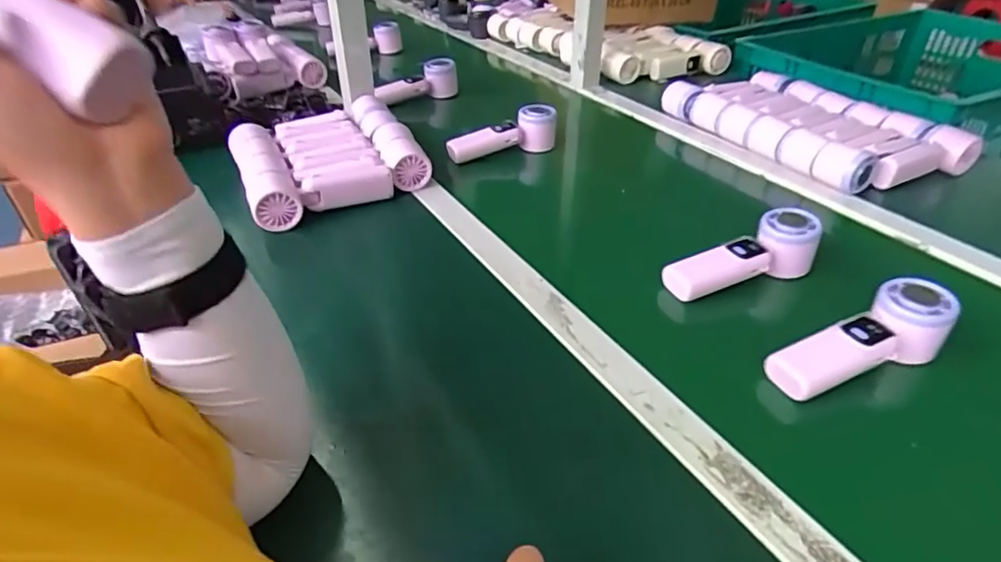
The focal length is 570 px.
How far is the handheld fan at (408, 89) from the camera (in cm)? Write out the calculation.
Edge pixels: (375, 88), (457, 78)
True size ~ 15.5 cm
Size in the image = sqrt((457 - 375)**2 + (88 - 78)**2) = 83 px
Distance from the camera = focal length * true size / size in the image = 570 * 15.5 / 83 = 106.4 cm
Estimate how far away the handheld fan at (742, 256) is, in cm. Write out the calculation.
Edge pixels: (661, 271), (822, 235)
True size ~ 17.2 cm
Size in the image = sqrt((822 - 661)**2 + (271 - 235)**2) = 165 px
Distance from the camera = focal length * true size / size in the image = 570 * 17.2 / 165 = 59.4 cm
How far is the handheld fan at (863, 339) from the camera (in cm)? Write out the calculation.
Edge pixels: (787, 397), (953, 293)
True size ~ 16.3 cm
Size in the image = sqrt((953 - 787)**2 + (397 - 293)**2) = 196 px
Distance from the camera = focal length * true size / size in the image = 570 * 16.3 / 196 = 47.4 cm
